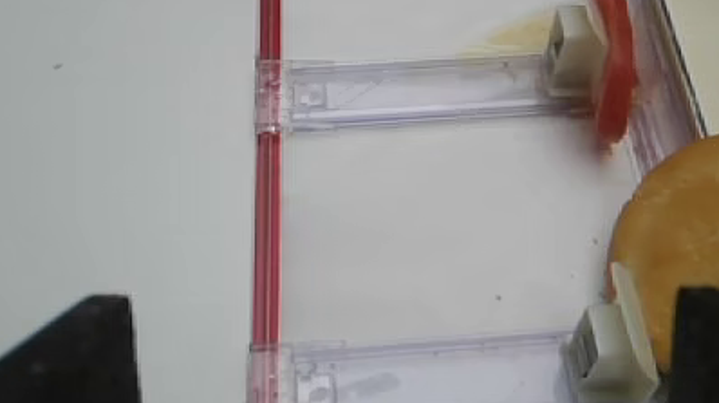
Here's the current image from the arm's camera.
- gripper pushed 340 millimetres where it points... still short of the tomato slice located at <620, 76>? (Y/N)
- N.
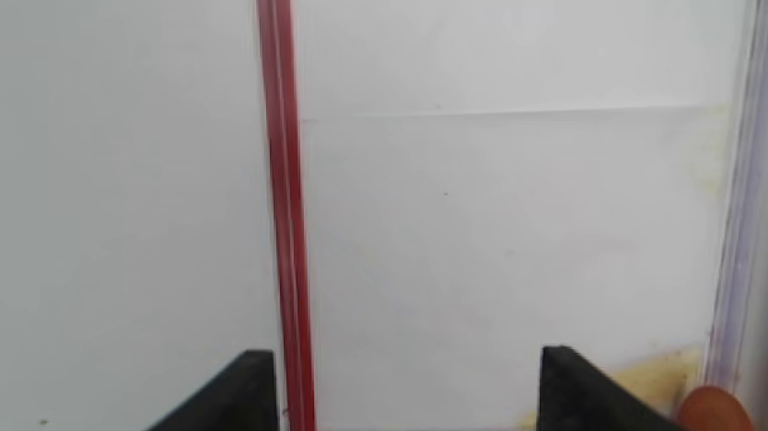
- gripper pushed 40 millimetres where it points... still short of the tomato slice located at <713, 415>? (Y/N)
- Y.
